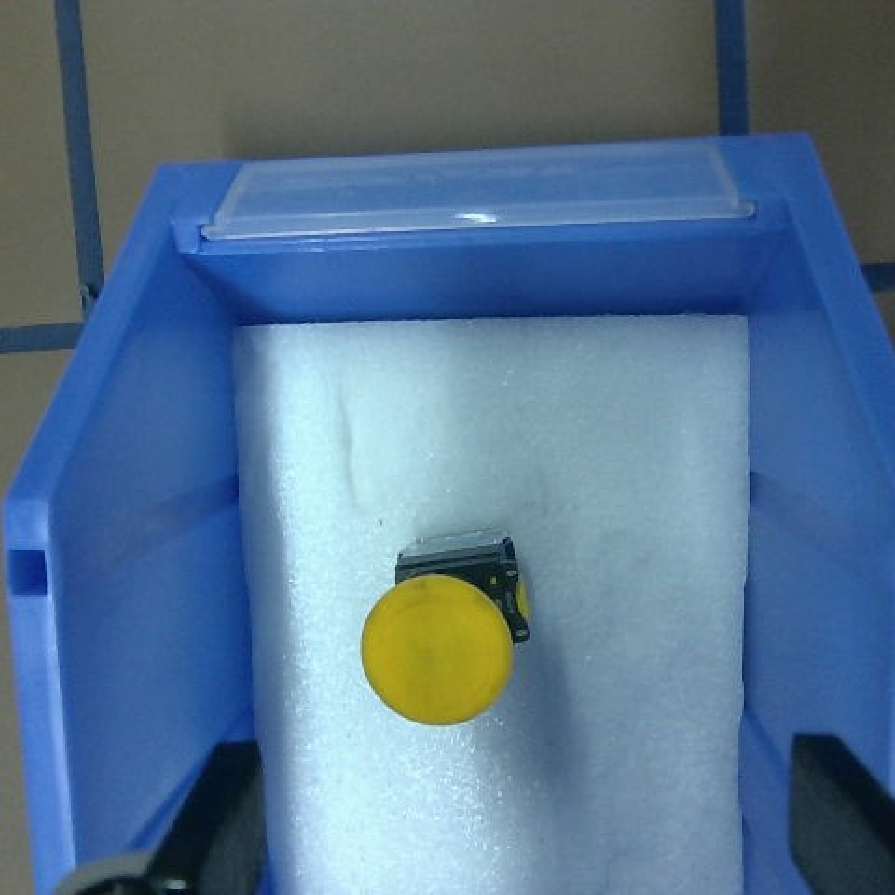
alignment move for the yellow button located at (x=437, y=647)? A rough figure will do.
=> Getting the TCP in line with the yellow button located at (x=437, y=647) takes 17 millimetres left and 2 millimetres up.
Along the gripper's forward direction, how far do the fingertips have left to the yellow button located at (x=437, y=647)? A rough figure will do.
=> The approach depth from the fingertips to the yellow button located at (x=437, y=647) is about 55 millimetres.
